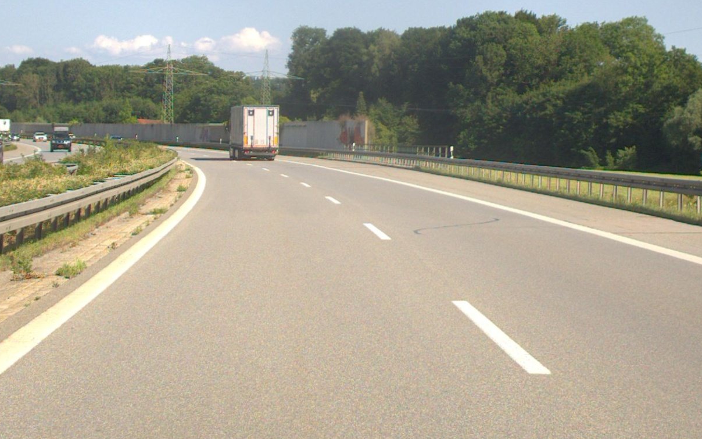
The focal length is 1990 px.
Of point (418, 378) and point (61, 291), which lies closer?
point (418, 378)

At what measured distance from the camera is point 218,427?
10.5 meters

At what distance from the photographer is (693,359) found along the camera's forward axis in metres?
14.0

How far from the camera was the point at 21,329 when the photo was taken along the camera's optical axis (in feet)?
51.8

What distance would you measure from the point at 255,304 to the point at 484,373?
5510 millimetres

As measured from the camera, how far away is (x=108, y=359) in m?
13.7

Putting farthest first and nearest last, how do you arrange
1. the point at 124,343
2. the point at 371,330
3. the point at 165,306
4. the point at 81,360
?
the point at 165,306
the point at 371,330
the point at 124,343
the point at 81,360

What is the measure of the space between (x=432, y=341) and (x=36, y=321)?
3.58 meters

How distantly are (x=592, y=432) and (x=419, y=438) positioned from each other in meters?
0.90

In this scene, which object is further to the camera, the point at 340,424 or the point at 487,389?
the point at 487,389

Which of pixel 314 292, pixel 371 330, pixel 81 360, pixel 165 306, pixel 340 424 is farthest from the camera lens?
pixel 314 292

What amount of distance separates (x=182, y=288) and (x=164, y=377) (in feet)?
23.4

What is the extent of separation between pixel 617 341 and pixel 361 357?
2.25 meters

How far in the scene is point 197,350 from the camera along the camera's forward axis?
14.3 m

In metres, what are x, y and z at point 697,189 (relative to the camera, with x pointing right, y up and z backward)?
(7.44, 0.63, -42.81)

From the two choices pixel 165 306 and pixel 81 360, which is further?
pixel 165 306

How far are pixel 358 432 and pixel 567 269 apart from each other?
13.2m

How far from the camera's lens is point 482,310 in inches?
689

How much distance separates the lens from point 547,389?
12115mm

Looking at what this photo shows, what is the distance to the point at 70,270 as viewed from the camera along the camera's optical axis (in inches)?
907

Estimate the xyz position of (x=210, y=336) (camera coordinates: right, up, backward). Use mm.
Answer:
(-1081, -892, -15293)

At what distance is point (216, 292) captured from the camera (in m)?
19.7

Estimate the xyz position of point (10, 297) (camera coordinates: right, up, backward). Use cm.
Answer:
(-328, -75, -1921)
